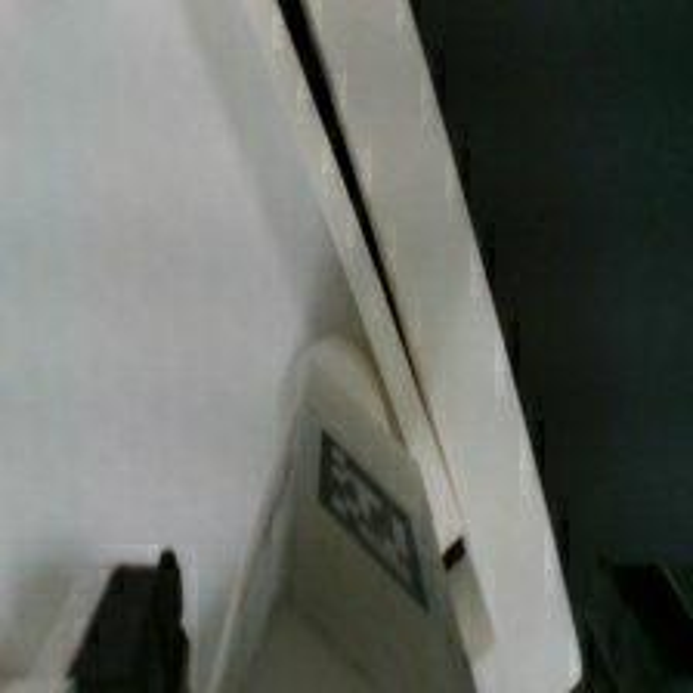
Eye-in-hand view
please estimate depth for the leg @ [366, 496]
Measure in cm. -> 8.8 centimeters
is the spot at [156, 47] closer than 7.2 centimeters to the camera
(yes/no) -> no
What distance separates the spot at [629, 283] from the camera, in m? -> 0.153 meters
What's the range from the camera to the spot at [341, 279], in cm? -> 14.5 centimeters
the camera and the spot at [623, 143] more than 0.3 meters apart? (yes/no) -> no
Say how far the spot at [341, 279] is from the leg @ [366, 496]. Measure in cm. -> 6.3 centimeters
